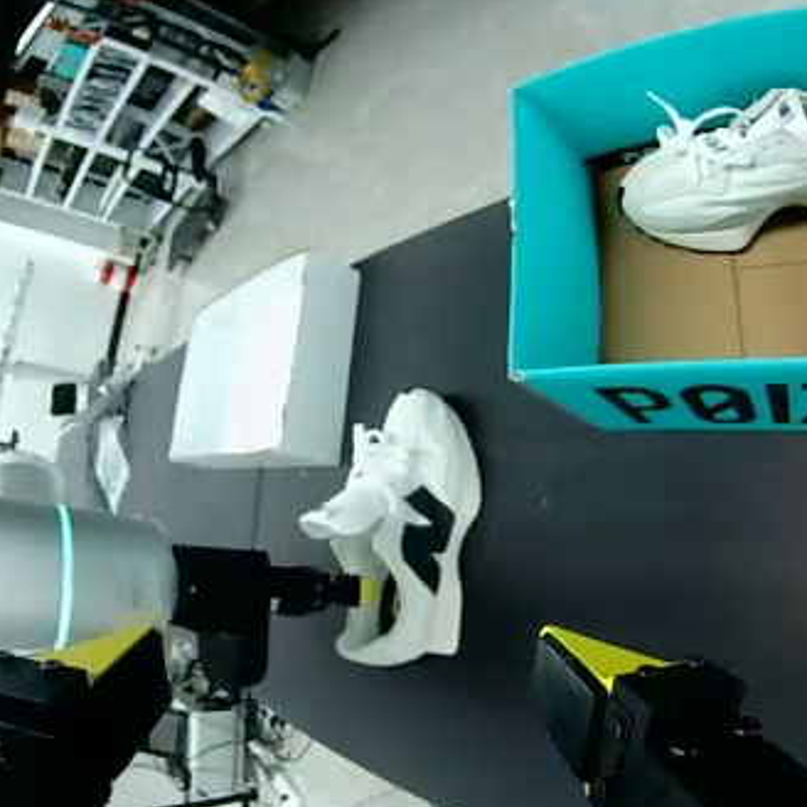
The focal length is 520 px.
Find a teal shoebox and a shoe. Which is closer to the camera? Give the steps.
Teal shoebox: pixel (581, 111), depth ~ 37.4 cm
Shoe: pixel (394, 525), depth ~ 48.9 cm
Depths: 37.4 < 48.9
Answer: teal shoebox
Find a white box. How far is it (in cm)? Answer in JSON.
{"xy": [264, 382], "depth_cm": 88.9}
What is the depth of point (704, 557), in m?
0.343
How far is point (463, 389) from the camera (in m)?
0.566
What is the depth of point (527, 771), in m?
0.418
